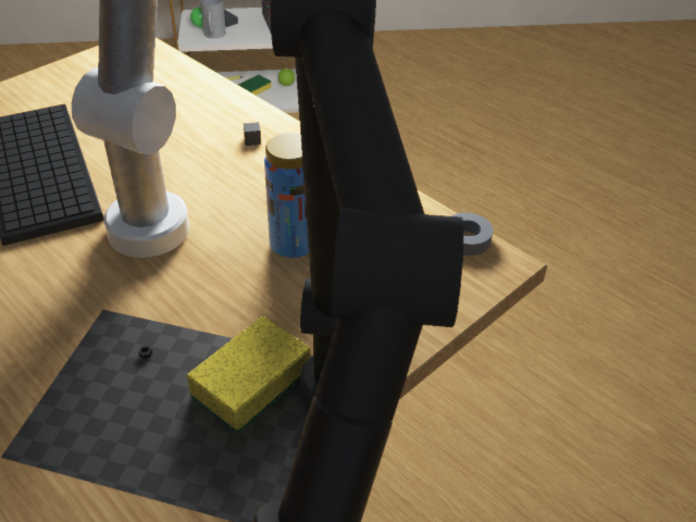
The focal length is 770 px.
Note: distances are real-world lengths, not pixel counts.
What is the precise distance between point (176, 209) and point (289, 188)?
177mm

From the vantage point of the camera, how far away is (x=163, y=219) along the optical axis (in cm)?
95.5

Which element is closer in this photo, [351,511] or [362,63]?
[351,511]

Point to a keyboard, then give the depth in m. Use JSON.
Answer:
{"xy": [38, 174], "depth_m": 1.054}

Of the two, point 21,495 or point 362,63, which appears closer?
point 362,63

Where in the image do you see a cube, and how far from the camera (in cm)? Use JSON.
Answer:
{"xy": [251, 134], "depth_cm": 112.7}

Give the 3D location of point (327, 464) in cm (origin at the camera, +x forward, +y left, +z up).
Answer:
(35.6, 0.9, -9.4)

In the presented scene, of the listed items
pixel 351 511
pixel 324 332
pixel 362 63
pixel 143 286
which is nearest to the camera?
pixel 351 511

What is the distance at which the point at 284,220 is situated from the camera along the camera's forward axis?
0.912m

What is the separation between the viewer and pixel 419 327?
0.357m

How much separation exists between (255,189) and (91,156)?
0.258 meters

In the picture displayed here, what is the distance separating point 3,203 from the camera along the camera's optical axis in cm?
100.0

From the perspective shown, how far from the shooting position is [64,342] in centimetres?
84.8

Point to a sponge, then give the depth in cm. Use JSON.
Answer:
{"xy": [248, 373], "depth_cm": 77.5}

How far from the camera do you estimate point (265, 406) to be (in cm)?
78.3

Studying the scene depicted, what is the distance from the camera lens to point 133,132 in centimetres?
82.3

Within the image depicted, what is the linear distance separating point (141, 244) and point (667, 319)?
1456 mm

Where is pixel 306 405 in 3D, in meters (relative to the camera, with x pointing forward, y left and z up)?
(0.781, 0.043, -0.147)

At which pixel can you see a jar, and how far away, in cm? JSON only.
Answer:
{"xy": [286, 196], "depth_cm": 88.7}

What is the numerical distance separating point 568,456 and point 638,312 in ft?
1.634

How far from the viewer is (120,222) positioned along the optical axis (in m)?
0.949
